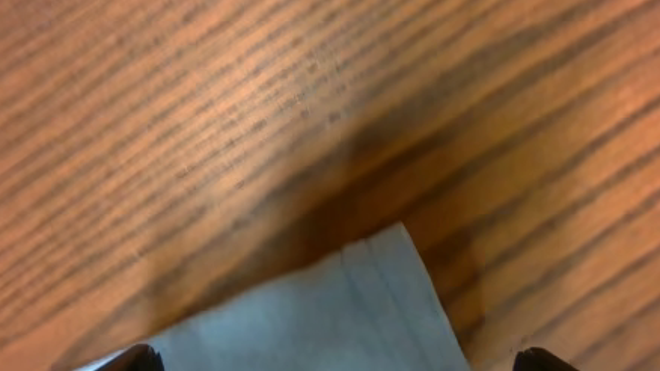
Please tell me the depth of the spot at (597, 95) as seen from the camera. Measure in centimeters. 10.7
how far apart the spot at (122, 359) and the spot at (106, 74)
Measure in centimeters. 6.4
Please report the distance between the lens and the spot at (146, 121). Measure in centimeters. 11.2
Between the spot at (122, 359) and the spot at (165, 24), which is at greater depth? spot at (165, 24)
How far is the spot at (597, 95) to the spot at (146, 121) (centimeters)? 10.1
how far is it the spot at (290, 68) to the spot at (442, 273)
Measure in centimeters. 5.8
